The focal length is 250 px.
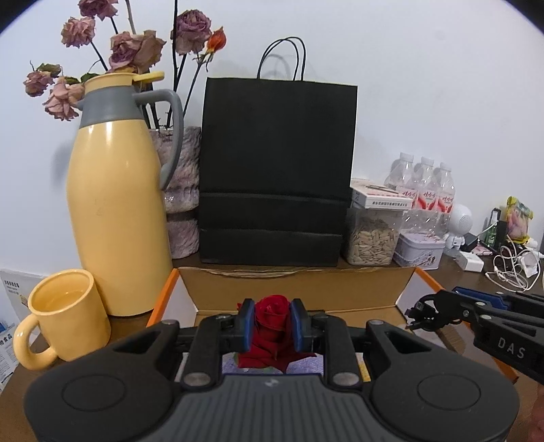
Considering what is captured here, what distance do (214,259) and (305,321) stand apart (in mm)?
365

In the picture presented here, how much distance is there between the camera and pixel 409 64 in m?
0.41

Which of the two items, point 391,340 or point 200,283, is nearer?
point 391,340

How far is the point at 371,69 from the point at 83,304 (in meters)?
0.64

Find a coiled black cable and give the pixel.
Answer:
(422, 318)

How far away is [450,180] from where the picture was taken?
1.606 ft

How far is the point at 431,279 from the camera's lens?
28.7 centimetres

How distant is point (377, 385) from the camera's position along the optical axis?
54mm

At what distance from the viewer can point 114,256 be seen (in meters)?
0.26

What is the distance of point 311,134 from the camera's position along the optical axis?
37.7 centimetres

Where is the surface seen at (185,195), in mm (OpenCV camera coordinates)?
(-150, -86, 409)

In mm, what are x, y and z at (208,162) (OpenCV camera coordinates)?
(-105, -138, 394)

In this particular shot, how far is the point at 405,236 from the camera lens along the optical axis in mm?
465

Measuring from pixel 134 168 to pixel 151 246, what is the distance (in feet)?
0.34

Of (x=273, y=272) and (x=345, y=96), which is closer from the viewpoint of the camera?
(x=273, y=272)

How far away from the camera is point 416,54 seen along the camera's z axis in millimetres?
392

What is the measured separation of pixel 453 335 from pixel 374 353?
0.787 feet

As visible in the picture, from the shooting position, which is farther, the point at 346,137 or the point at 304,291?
the point at 346,137
